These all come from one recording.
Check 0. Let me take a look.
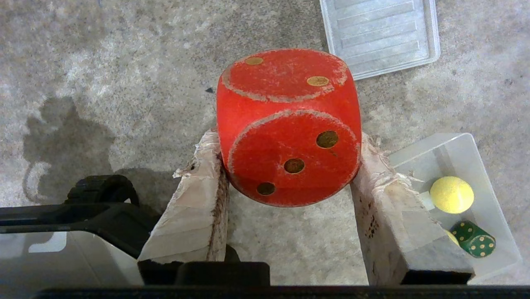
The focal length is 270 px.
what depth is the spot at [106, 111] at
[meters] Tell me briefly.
It's 0.517 meters away.
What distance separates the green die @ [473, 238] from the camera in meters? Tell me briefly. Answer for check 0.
Around 0.472 meters.
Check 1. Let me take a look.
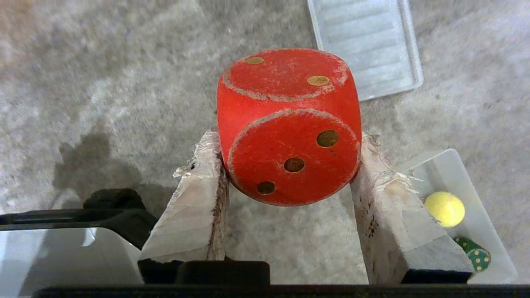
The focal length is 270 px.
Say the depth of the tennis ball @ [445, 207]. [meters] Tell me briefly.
Approximately 0.487 meters.
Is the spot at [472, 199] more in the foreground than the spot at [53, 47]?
yes
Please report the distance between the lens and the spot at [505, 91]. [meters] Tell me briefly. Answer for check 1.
The camera is 0.511 meters from the spot at [505, 91].
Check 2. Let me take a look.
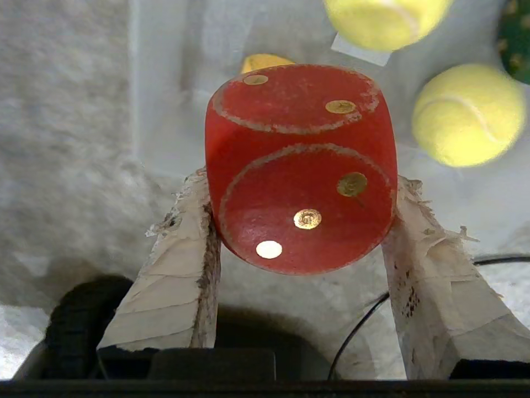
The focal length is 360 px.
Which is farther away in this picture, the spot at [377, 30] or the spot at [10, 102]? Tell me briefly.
Farther: the spot at [10, 102]
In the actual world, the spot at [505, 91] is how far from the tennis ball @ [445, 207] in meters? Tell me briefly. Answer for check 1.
Straight line: 0.260 meters.
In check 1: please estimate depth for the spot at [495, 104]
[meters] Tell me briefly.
The spot at [495, 104] sits about 0.514 meters away.
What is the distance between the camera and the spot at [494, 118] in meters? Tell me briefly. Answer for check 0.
Somewhere near 0.478 meters.
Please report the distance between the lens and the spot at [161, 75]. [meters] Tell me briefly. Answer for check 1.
Close to 0.553 meters.
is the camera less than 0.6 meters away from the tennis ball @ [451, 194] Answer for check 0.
yes
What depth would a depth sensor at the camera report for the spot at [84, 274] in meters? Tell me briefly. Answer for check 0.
Maybe 0.302 meters.
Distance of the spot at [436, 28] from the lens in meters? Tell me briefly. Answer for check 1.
It's 0.511 meters away.
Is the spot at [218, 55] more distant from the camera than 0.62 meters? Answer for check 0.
no
